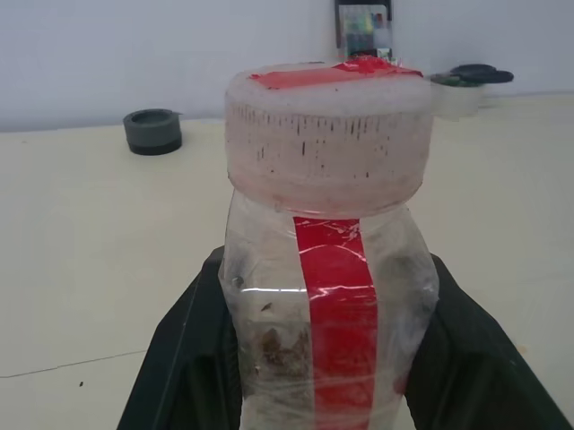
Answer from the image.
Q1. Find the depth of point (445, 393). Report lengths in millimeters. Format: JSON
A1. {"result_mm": 62}

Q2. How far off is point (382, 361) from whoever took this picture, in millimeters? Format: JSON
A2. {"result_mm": 64}

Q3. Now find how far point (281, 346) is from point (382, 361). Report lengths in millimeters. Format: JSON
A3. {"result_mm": 19}

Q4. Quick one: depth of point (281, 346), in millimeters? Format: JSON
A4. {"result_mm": 63}

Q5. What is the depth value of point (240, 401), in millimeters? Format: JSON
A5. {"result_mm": 70}

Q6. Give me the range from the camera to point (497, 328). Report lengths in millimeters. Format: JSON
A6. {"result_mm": 64}

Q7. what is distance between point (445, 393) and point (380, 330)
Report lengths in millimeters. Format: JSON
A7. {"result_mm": 17}

